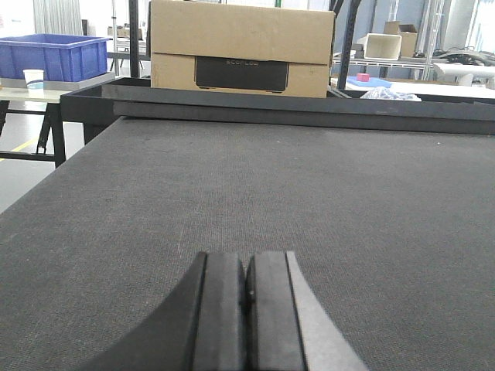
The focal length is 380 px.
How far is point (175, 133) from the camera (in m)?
0.865
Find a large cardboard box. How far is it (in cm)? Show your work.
Position in the image: (241, 50)
Edge pixels: (150, 43), (331, 54)
Apparent span = sqrt((331 - 150)**2 + (54 - 43)**2) = 181 px
Real span ~ 44.9 cm
Depth = focal length * real span / apparent span = 380 * 44.9 / 181 = 94.3 cm
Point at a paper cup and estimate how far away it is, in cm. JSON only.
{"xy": [33, 77], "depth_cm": 136.6}
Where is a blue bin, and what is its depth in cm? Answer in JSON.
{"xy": [54, 56], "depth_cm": 143.2}
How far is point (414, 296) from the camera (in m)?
0.358
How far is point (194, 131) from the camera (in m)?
0.887
